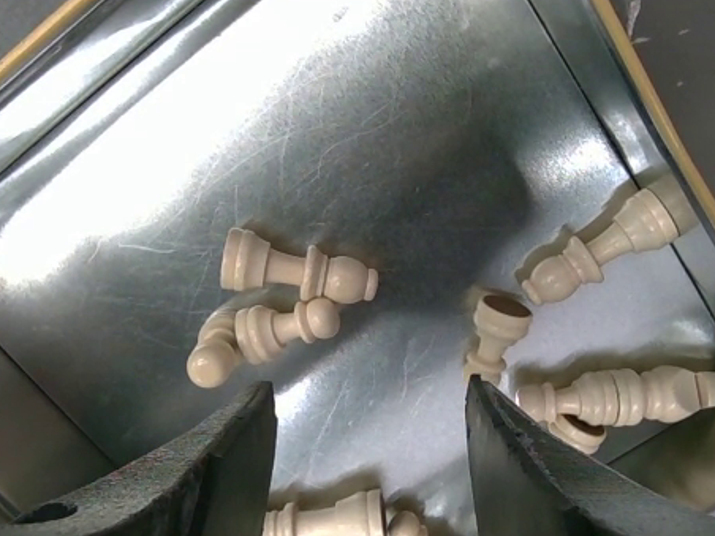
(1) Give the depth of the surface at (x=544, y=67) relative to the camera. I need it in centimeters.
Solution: 16.6
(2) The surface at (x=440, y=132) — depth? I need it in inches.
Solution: 6.7
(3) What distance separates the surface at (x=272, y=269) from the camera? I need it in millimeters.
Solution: 172
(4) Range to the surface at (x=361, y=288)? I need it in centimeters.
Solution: 17.2
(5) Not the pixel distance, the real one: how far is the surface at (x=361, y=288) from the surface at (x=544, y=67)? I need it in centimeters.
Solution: 7.7
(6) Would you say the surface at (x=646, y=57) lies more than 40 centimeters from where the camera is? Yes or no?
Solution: no
